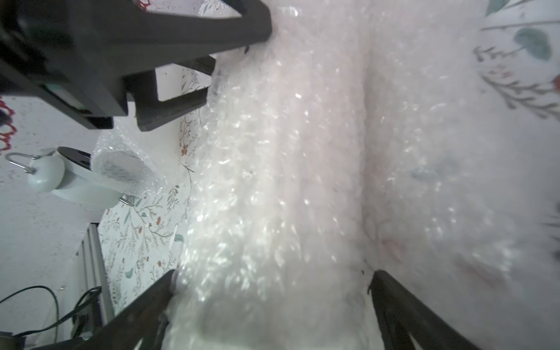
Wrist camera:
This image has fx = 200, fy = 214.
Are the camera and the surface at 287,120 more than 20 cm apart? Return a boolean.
False

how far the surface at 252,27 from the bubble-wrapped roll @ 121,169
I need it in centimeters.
About 30 cm apart.

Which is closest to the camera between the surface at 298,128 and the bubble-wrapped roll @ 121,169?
That's the surface at 298,128.

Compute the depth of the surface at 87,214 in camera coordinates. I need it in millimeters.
The depth is 493 mm.

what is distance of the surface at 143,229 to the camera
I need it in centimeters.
Depth: 31 cm.

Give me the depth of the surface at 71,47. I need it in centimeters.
Maybe 6 cm.

